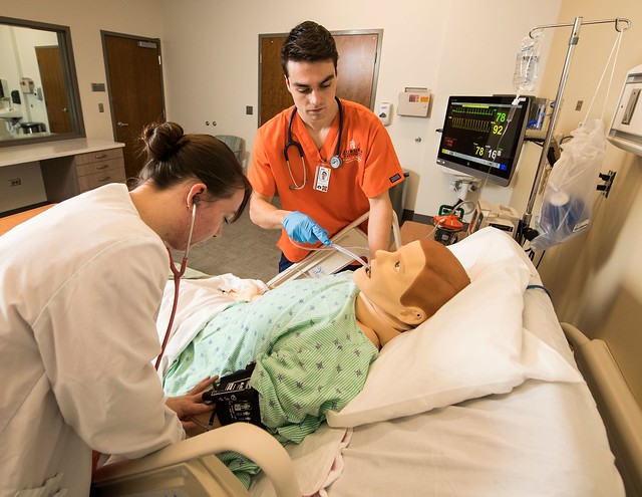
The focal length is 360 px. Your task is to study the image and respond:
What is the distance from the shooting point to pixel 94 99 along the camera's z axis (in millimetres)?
4660

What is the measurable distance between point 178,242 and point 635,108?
1347mm

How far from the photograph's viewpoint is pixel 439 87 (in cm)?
368

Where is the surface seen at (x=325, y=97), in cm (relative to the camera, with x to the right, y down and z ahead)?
(2, -60, 142)

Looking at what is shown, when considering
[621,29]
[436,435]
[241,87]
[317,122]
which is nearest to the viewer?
[436,435]

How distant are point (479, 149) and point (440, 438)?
1.99m

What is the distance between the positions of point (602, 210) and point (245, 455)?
4.70 ft

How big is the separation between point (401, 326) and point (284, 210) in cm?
75

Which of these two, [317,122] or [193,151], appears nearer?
[193,151]

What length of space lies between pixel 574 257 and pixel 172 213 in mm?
1573

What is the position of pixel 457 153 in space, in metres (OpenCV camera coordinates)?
(0.99, -0.69, 2.59)

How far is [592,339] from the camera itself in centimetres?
118

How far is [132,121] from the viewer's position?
5.27 metres

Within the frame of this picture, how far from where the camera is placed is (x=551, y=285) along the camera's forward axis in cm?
175

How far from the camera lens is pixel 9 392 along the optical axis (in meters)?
0.59

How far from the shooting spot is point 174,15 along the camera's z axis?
5145 millimetres

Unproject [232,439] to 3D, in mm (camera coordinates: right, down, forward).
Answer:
(-161, 345, 648)

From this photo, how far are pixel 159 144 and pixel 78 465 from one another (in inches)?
27.9

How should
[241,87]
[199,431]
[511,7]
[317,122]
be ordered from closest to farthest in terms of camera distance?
[199,431] → [317,122] → [511,7] → [241,87]

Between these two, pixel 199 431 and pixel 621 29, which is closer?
pixel 199 431

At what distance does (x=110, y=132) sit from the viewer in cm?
497

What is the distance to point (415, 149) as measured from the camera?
4172mm
